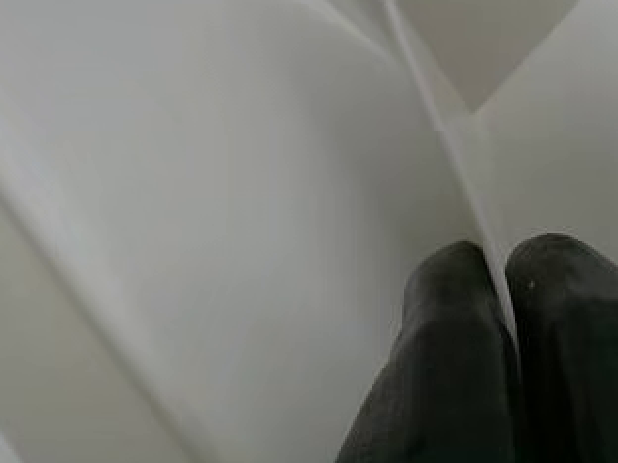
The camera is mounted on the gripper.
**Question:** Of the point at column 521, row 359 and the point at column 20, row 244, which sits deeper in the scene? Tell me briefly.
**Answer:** My answer is the point at column 20, row 244.

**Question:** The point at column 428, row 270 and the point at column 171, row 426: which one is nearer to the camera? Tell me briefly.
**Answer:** I'd say the point at column 428, row 270.

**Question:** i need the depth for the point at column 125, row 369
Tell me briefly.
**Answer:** About 13.3 cm from the camera.

